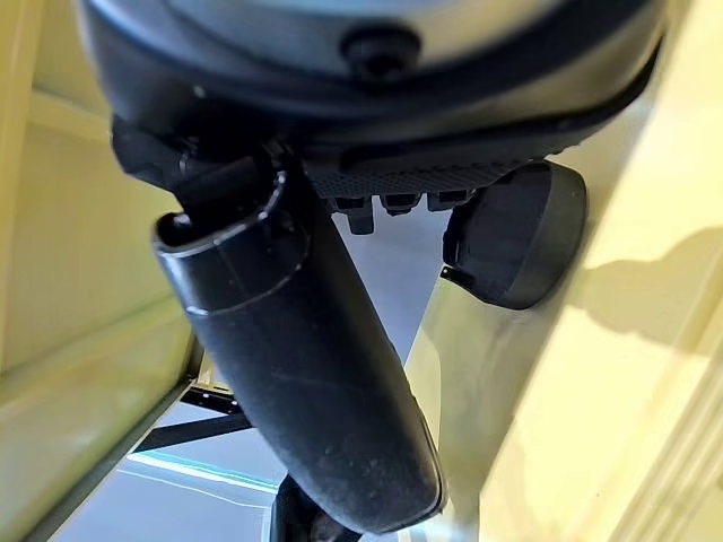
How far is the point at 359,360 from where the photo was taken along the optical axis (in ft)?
0.236

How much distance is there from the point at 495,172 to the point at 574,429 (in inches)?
9.20

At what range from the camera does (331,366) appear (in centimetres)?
6.9

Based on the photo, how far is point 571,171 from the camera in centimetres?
29.2

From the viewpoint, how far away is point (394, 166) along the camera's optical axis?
0.220ft

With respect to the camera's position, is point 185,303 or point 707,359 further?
point 707,359

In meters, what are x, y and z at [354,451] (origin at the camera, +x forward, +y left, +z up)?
(0.078, 0.001, -0.039)

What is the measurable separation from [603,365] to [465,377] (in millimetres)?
198

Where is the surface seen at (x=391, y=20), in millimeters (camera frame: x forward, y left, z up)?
(46, -4, 35)

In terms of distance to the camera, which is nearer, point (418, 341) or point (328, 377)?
point (328, 377)

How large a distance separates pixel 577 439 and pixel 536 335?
96 millimetres

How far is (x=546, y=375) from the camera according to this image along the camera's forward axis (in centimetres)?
27.5

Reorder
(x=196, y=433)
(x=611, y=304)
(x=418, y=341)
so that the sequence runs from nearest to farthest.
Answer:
1. (x=611, y=304)
2. (x=196, y=433)
3. (x=418, y=341)

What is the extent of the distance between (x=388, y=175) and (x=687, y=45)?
29.5 cm

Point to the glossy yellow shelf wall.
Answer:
(598, 374)

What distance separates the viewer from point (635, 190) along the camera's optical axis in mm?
238

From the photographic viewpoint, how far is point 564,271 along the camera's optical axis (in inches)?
11.18

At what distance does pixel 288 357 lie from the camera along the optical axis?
0.066 meters
